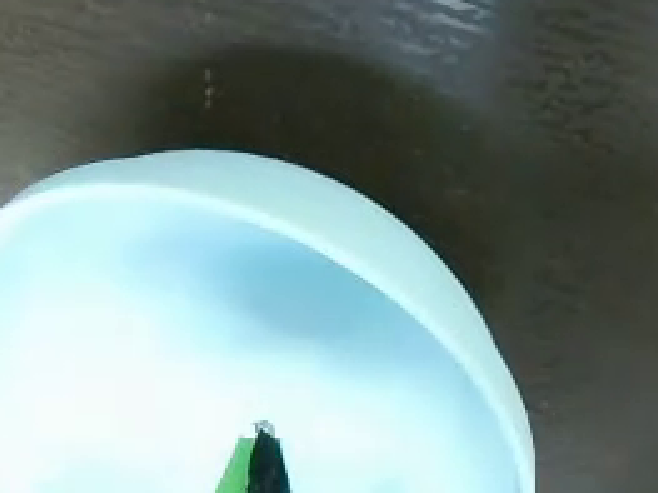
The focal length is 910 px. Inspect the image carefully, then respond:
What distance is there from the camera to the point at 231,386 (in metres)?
0.178

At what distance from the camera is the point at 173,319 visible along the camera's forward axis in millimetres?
172

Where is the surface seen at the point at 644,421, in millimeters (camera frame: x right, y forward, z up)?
(69, 191, -40)

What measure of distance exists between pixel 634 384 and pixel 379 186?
0.229 ft

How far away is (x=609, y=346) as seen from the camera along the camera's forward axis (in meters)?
0.183

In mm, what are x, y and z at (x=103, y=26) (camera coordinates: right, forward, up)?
(-47, 177, 43)

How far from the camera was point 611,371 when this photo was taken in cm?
18.6

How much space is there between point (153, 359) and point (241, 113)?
51 mm

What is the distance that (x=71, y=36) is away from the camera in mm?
180

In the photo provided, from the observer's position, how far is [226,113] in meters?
0.180

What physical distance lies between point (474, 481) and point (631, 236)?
5.9 cm

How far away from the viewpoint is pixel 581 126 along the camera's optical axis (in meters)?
0.162

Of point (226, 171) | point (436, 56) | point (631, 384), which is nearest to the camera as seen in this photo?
point (226, 171)

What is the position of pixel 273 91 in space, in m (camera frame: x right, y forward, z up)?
(-0.011, 0.175, 0.030)

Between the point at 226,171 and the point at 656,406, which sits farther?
the point at 656,406

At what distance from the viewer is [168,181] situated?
0.422 ft

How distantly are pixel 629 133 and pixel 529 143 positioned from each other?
0.062ft

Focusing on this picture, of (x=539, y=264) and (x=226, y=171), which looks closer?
(x=226, y=171)

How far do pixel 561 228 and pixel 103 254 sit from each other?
0.288 ft

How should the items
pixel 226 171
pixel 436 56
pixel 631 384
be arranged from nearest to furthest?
pixel 226 171
pixel 436 56
pixel 631 384

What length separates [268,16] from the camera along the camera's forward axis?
6.58 inches

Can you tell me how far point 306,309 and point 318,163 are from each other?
1.13 inches

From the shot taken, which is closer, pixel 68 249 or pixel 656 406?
pixel 68 249
